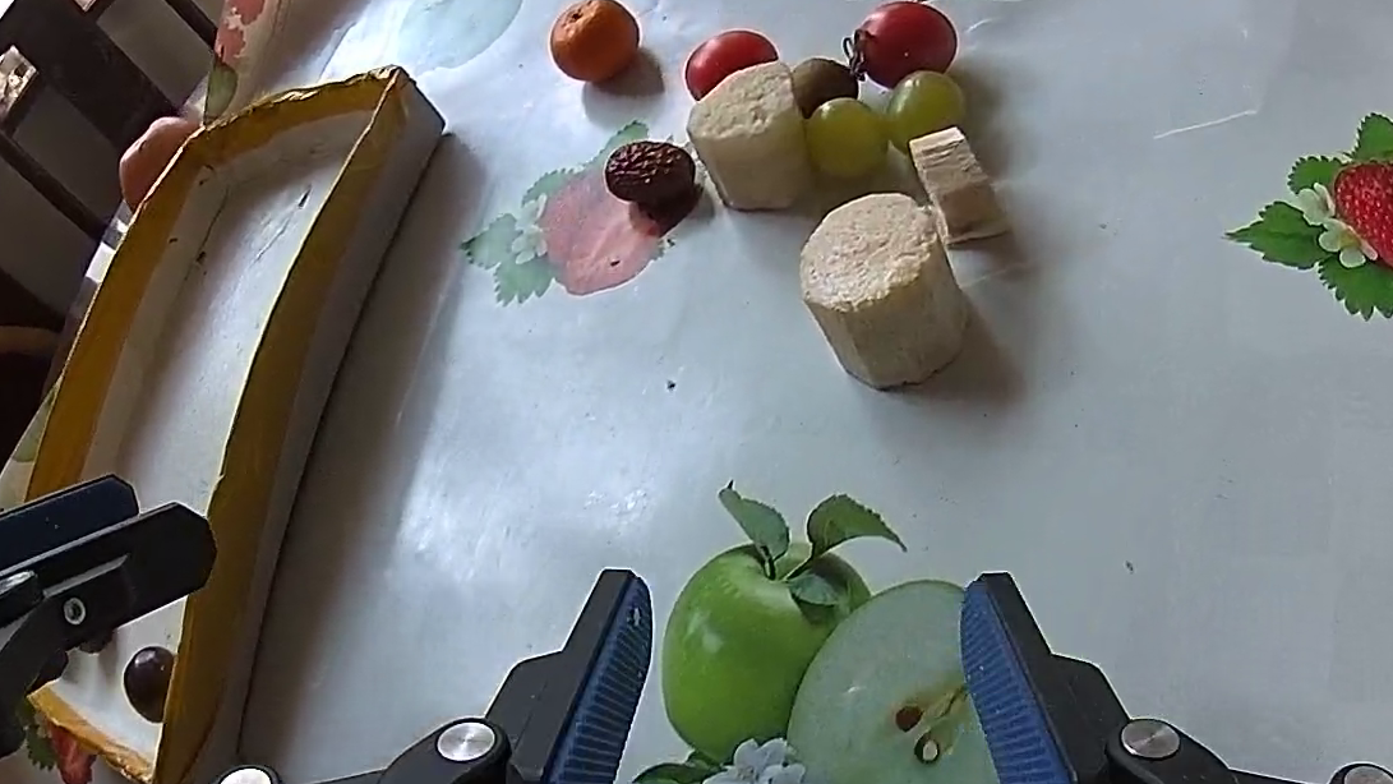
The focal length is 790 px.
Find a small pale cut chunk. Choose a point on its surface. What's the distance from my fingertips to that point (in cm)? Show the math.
Where the fingertips would meet: pixel (807, 603), depth ≈ 12.9 cm
Small pale cut chunk: pixel (882, 295), depth ≈ 17.3 cm
Forward = object depth − fingertip depth = 17.3 − 12.9 = 4.4 cm
Right of the fingertips ≈ 1.7 cm
Down from the fingertips ≈ -5.7 cm
Distance = √(forward² + right² + down²) = √(4.4² + 1.7² + (-5.7)²) = 7.4 cm
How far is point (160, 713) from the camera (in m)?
0.189
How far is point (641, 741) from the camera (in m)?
0.163
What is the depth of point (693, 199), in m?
0.248
